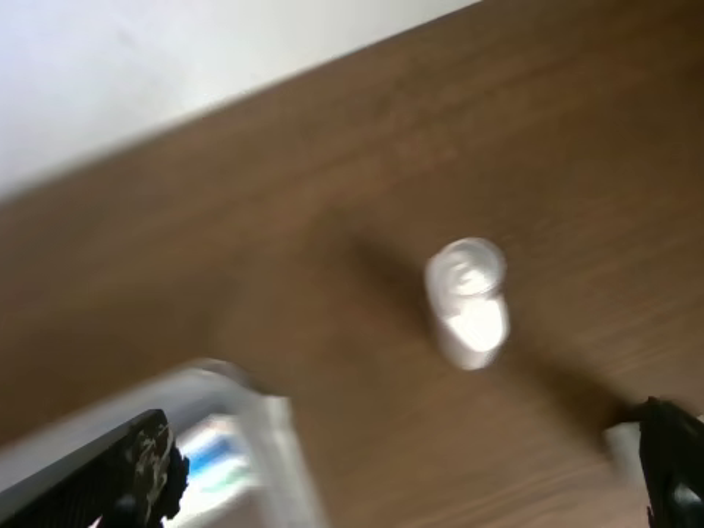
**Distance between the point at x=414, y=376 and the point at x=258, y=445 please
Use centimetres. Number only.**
12.0

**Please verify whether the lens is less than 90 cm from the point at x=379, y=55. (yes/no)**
yes

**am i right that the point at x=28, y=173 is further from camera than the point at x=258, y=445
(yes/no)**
yes

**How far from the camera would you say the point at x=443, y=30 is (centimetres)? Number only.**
44.4

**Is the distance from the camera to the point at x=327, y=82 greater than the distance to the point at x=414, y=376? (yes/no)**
yes

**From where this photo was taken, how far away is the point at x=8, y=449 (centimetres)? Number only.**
37.6

